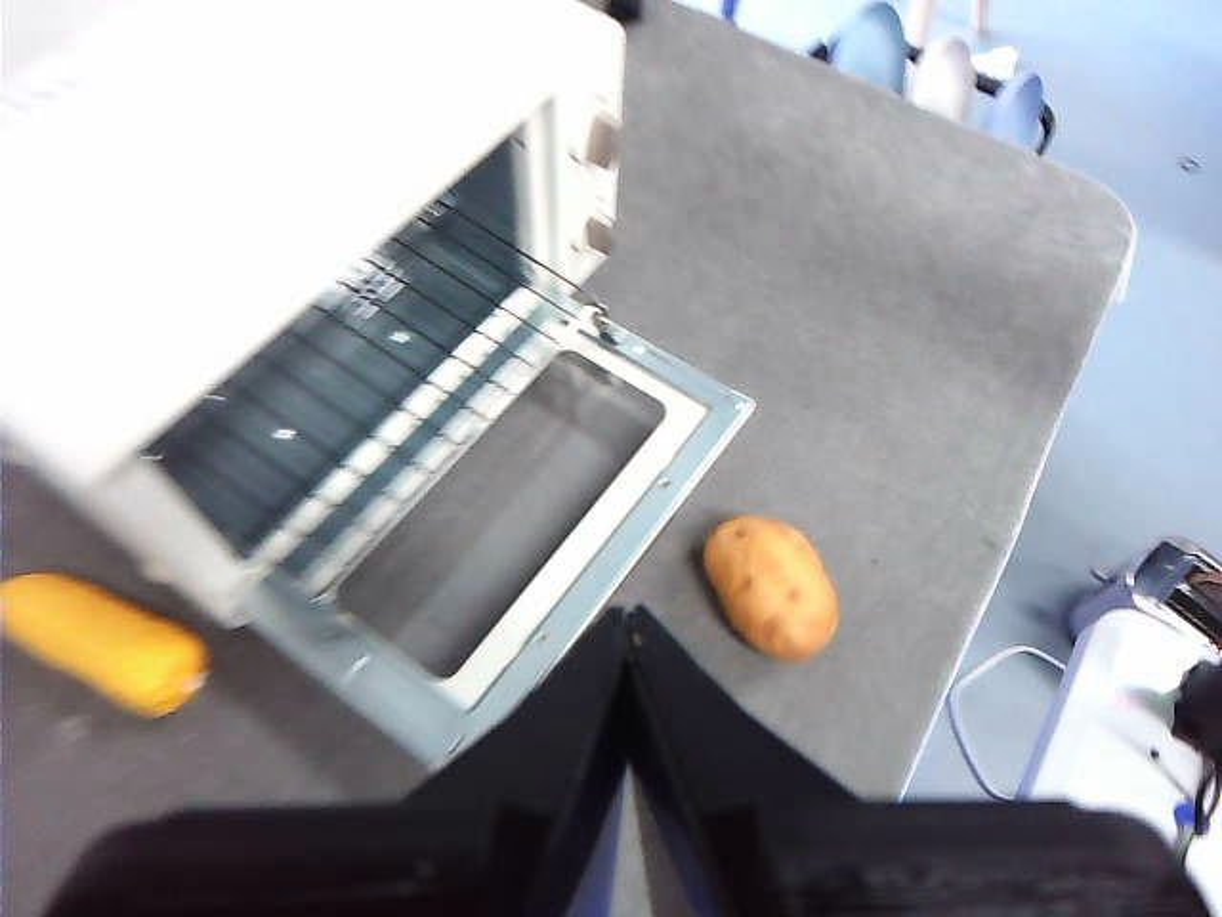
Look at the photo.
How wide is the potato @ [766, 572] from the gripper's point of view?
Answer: 6.4 centimeters
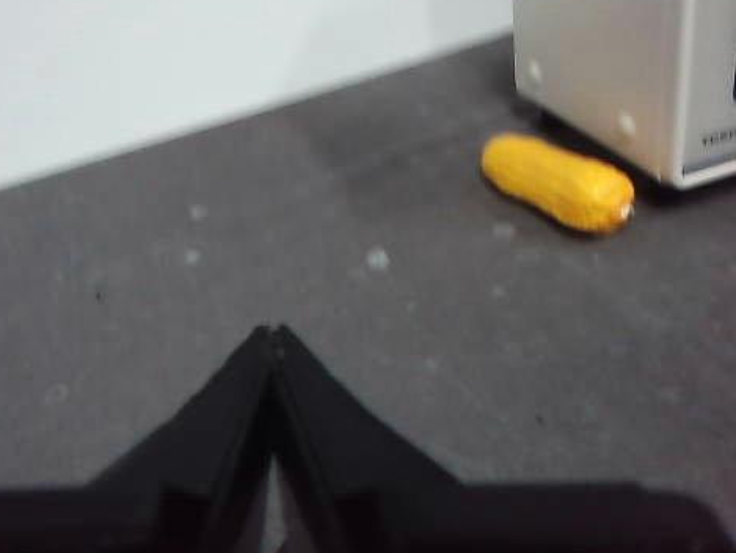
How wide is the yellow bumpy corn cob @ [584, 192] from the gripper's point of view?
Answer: 4.7 centimeters
